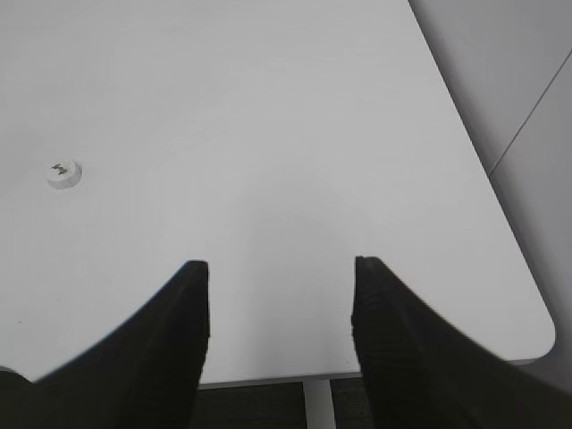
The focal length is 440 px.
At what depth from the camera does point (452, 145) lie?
0.470 meters

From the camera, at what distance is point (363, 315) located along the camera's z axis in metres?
0.109

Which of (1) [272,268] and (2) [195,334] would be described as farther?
(1) [272,268]

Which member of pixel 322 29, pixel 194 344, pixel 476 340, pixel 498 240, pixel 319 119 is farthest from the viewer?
pixel 322 29

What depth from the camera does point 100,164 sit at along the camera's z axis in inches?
16.51

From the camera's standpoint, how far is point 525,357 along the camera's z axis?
34.7cm

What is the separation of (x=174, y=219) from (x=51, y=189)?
116 millimetres

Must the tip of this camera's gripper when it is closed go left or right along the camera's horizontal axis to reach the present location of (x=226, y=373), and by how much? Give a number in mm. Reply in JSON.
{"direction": "left", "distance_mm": 44}

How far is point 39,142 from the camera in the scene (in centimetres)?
42.8

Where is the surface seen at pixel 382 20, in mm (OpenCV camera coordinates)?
(127, -240, 593)

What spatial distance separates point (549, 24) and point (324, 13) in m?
0.285

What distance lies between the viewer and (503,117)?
0.466 m

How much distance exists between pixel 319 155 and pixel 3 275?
295 mm

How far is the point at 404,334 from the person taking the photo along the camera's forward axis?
81 mm

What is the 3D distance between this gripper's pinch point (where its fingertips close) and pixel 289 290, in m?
0.247

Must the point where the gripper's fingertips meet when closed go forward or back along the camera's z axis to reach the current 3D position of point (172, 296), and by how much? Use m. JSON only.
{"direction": "back", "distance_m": 0.026}

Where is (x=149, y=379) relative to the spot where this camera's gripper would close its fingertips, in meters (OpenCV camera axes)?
(-0.021, 0.003, -0.051)

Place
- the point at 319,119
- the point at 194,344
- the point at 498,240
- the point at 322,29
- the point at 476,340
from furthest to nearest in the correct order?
the point at 322,29, the point at 319,119, the point at 498,240, the point at 476,340, the point at 194,344

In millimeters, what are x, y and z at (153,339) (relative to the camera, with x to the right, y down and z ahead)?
(-24, 25, 80)

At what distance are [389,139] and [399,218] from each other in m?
0.099

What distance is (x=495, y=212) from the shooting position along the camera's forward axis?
0.425 meters

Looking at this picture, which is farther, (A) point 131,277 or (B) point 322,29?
(B) point 322,29

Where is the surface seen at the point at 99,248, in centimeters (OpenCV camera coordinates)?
(-15.8, 4.2, 37.0)

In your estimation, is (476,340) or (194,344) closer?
(194,344)

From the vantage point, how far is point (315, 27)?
1.876ft

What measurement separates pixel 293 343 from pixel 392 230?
14.0 centimetres

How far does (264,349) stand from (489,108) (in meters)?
0.357
